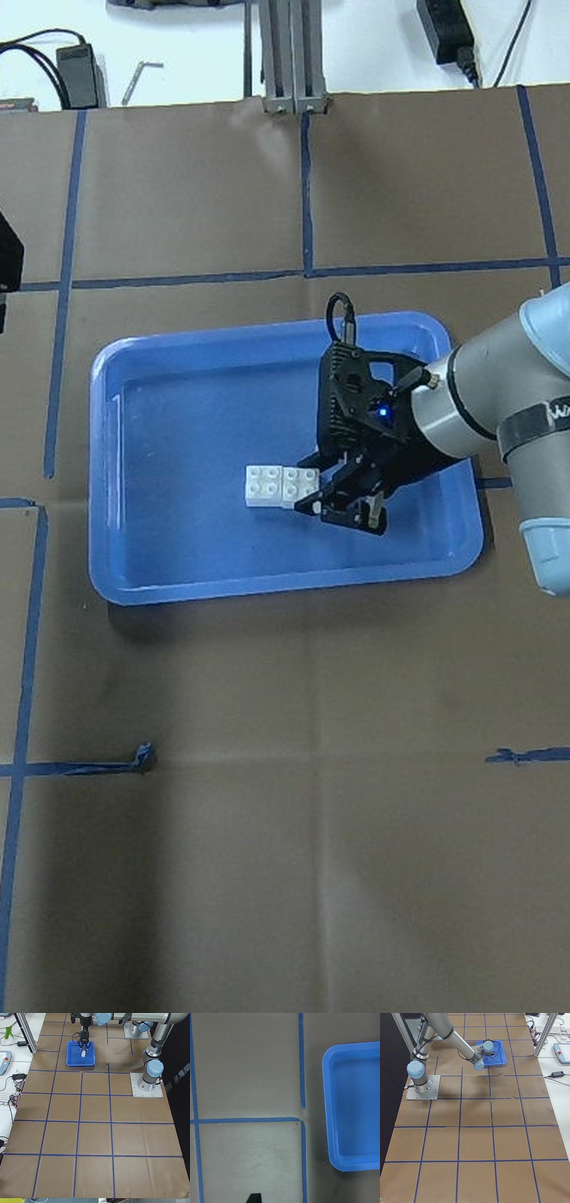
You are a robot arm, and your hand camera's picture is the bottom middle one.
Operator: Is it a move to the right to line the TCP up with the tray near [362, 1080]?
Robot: Yes
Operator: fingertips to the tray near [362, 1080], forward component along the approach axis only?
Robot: Around 30.8 centimeters
